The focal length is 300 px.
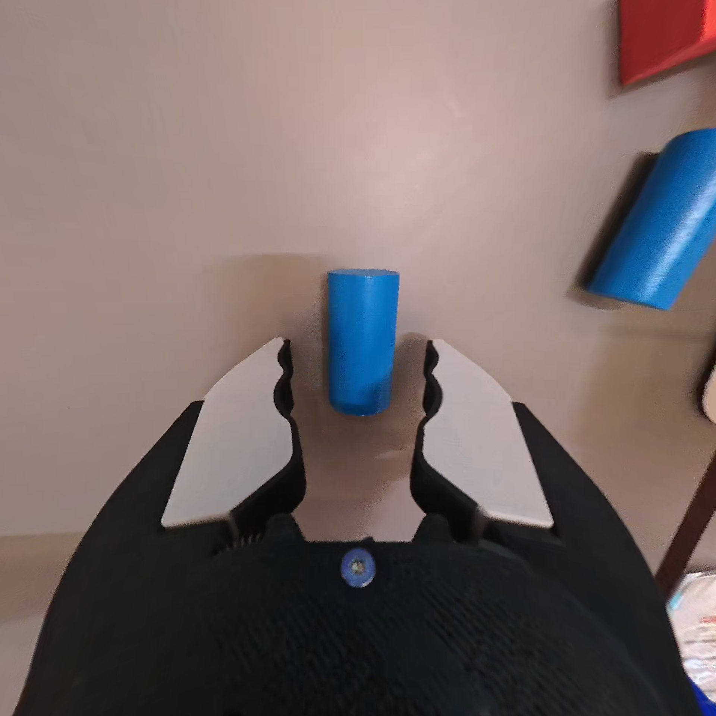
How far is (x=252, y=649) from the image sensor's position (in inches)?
1.63

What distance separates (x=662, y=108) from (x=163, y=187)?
0.206m

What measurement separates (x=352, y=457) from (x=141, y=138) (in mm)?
177

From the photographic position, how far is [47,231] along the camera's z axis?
129mm

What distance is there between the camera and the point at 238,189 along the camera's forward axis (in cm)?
12.6

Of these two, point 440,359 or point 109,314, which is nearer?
point 440,359

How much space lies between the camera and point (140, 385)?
0.512 ft

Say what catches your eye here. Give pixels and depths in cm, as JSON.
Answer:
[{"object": "small blue wooden cylinder", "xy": [362, 341], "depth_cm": 12.2}]

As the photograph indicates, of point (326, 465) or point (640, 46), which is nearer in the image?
point (640, 46)

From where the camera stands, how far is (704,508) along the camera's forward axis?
203mm

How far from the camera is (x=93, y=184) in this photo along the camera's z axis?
123 mm

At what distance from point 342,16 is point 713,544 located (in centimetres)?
38.1

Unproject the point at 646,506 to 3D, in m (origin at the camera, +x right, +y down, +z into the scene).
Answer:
(0.192, 0.099, 0.200)

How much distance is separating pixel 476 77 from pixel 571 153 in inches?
1.97

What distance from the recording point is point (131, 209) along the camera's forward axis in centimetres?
12.7

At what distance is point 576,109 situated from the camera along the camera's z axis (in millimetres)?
120

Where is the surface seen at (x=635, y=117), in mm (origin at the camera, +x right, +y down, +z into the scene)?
(113, -98, 122)

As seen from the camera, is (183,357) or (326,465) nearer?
(183,357)
